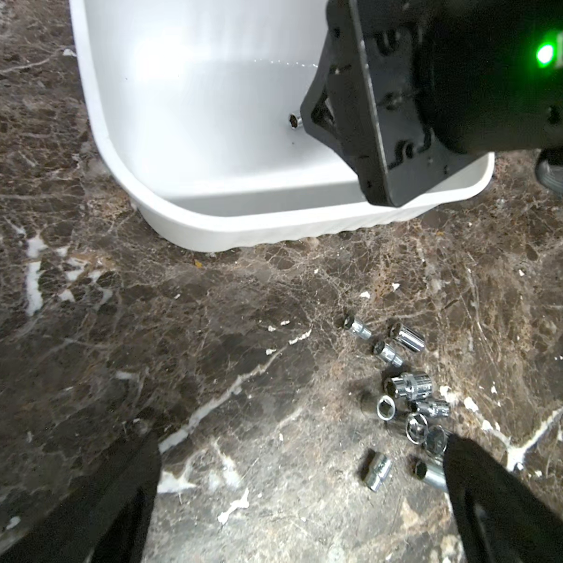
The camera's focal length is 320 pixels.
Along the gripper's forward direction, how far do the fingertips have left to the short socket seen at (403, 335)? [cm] 11.8
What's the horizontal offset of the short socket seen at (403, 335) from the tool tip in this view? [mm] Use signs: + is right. 68
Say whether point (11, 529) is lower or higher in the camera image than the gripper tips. lower
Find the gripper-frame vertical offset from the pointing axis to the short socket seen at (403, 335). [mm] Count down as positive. 48
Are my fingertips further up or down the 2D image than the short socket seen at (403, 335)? down
